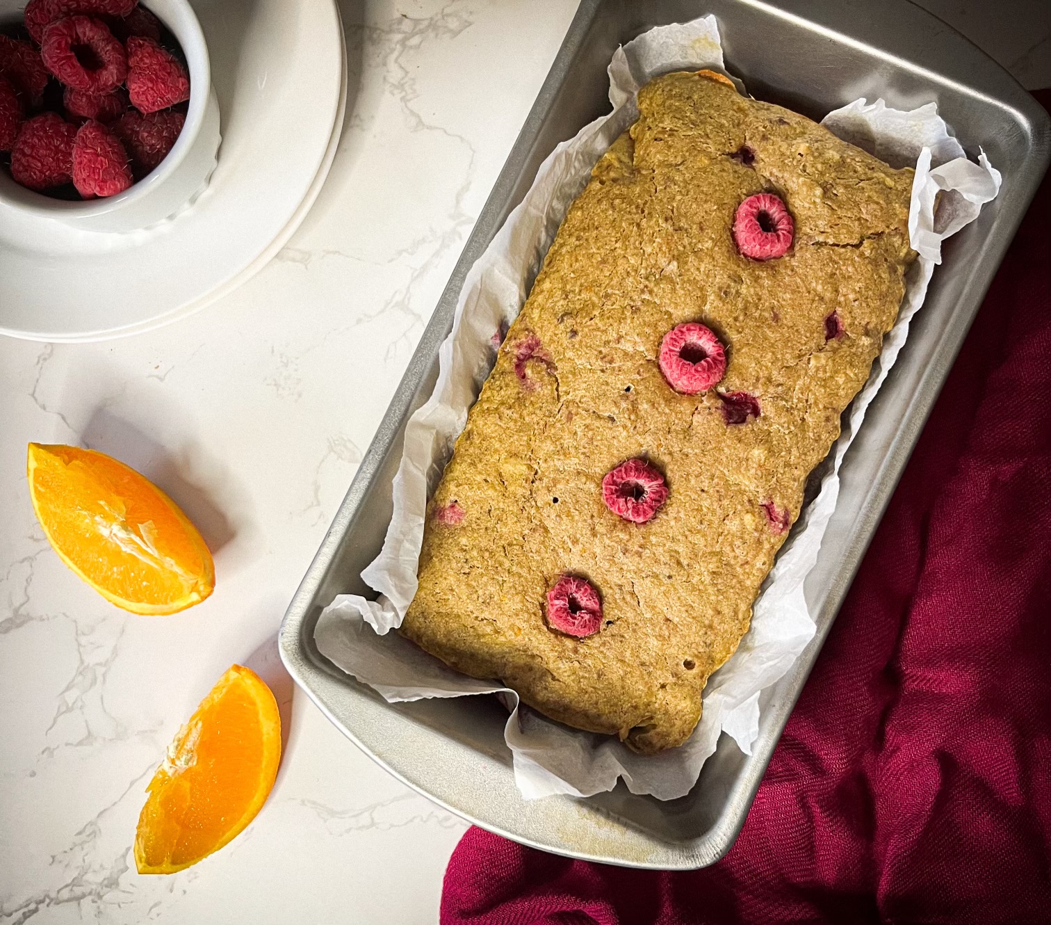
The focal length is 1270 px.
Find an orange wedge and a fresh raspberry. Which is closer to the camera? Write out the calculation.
Orange wedge: at (210, 775), depth ≈ 40.4 cm
Fresh raspberry: at (84, 55), depth ≈ 34.9 cm
Depths: 34.9 < 40.4
Closer to the camera: fresh raspberry
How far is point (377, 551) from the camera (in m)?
0.372
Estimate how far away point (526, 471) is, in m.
0.368
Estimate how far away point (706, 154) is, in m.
0.363
